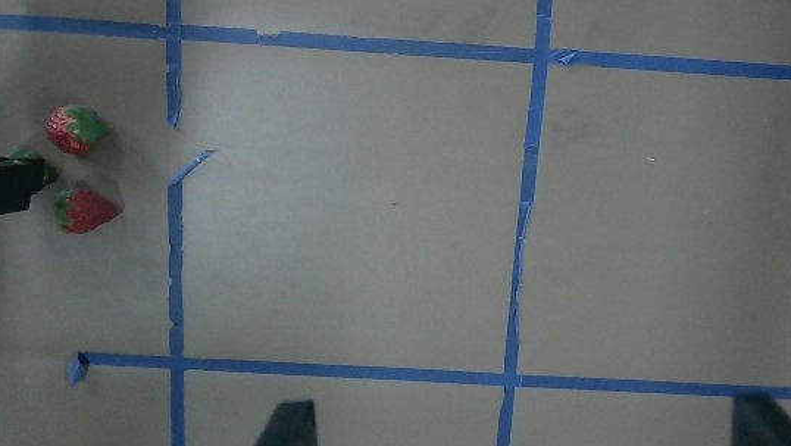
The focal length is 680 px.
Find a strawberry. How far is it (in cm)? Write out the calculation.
Position in the image: (75, 127)
Edge pixels: (57, 109), (92, 144)
Span in the image = sqrt((92 - 57)^2 + (144 - 109)^2) = 49 px
Physical span: about 3.0 cm
Distance = focal length * physical span / span in the image = 680 * 3.0 / 49 = 41.6 cm
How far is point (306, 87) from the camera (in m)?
0.456
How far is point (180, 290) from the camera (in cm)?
48.3
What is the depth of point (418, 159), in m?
0.468
